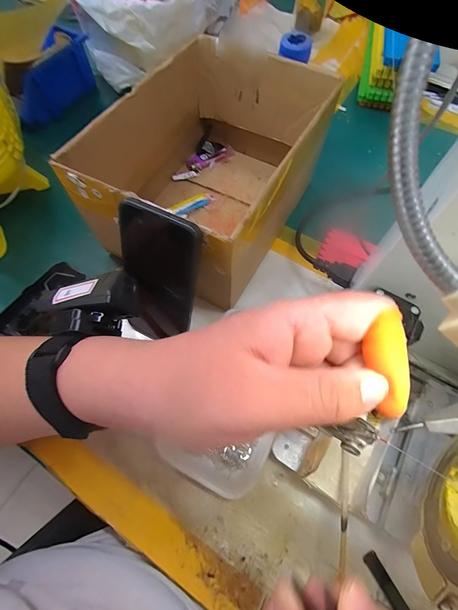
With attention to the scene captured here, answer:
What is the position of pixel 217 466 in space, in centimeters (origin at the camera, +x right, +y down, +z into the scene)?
(-1.1, 16.1, 29.1)

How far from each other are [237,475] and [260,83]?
1.500 feet

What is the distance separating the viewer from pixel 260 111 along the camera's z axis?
39.8 centimetres

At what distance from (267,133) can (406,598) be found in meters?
0.535

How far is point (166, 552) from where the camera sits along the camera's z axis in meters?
0.266

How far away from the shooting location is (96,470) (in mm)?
289

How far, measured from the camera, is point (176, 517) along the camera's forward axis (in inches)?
10.85

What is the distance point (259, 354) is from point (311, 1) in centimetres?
76.6

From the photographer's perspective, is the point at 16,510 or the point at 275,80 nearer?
the point at 275,80

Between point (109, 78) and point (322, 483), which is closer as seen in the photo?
point (322, 483)

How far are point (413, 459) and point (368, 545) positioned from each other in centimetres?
9.0

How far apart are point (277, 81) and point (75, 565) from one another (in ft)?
1.886

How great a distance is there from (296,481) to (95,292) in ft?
0.835

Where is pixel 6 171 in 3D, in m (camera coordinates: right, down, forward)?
(-0.269, -0.161, 0.354)

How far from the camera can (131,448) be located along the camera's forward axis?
0.295 meters

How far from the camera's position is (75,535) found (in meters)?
0.342

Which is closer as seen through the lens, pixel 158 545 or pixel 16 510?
pixel 158 545

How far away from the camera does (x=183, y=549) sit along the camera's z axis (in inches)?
10.48

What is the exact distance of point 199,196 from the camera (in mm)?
429

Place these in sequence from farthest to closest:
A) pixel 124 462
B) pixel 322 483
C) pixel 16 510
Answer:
pixel 16 510, pixel 124 462, pixel 322 483

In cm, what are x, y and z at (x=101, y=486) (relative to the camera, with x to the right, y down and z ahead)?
(-12.4, 17.7, 28.5)

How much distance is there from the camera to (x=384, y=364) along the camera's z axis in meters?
0.132

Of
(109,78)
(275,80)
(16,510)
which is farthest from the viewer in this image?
(16,510)
